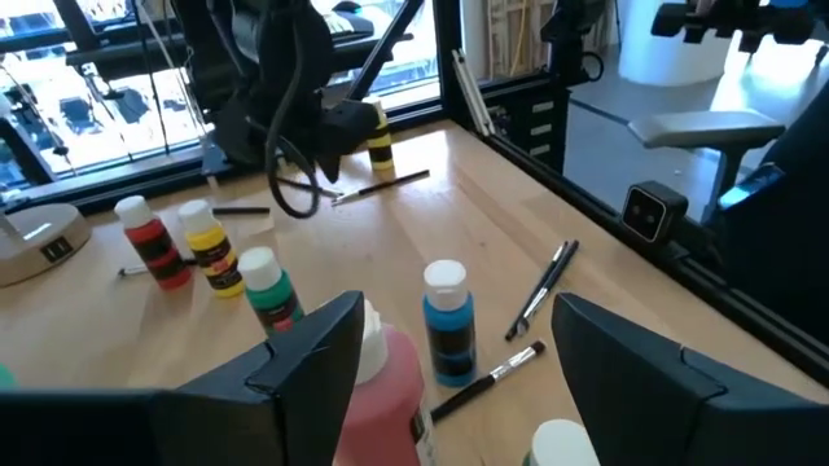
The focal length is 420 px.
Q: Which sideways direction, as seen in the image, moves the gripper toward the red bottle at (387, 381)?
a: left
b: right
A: a: left
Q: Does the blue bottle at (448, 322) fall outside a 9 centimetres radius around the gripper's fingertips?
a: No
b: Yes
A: b: Yes
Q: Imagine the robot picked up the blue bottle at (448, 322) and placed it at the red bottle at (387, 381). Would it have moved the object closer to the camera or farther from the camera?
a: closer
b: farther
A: a: closer
